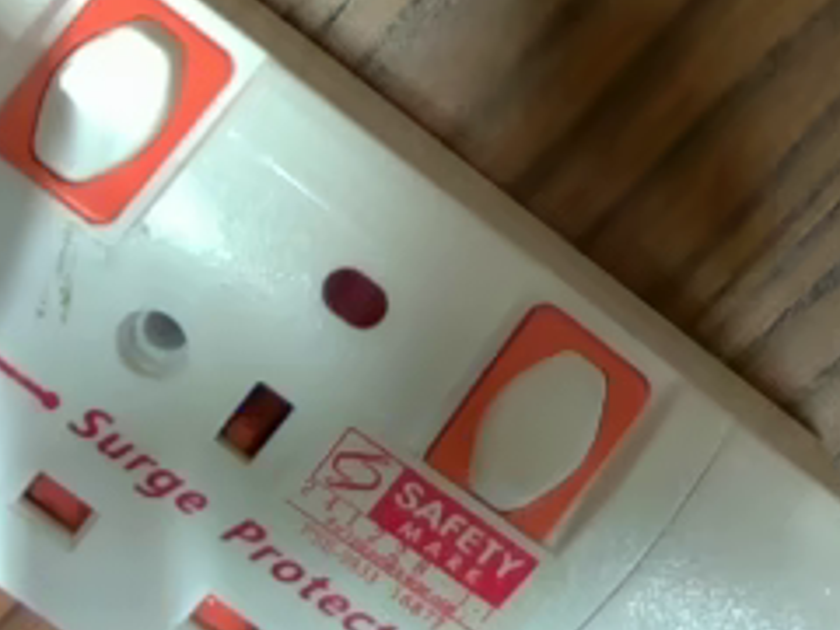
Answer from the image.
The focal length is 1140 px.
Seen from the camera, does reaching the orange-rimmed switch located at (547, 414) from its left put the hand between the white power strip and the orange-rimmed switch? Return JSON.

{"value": "yes"}

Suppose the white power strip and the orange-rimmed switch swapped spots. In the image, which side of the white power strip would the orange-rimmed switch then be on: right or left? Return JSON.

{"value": "left"}

